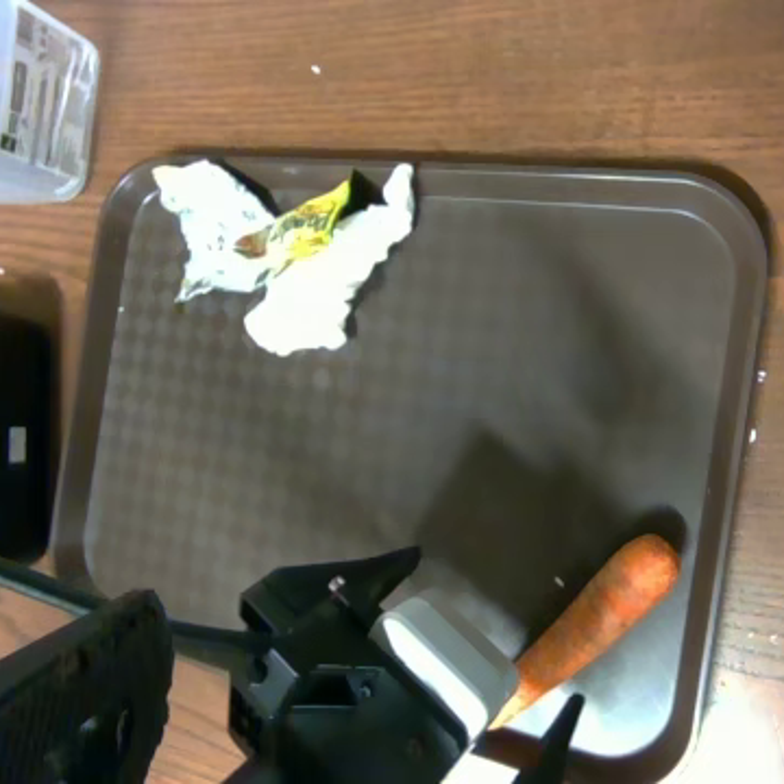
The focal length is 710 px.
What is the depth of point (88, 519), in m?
0.47
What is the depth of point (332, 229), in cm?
38.6
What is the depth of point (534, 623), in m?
0.36
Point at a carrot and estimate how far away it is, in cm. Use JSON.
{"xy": [637, 578], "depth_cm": 31.7}
